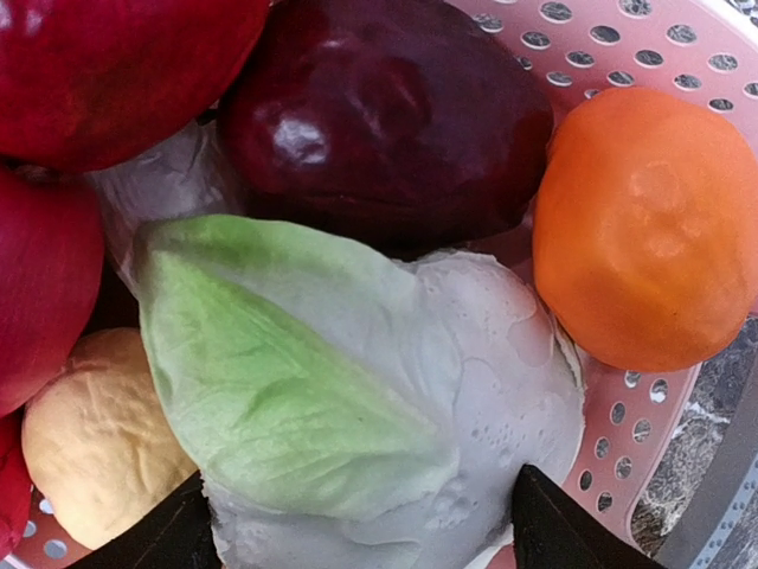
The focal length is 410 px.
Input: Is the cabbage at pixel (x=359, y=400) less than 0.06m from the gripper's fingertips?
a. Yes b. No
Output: a
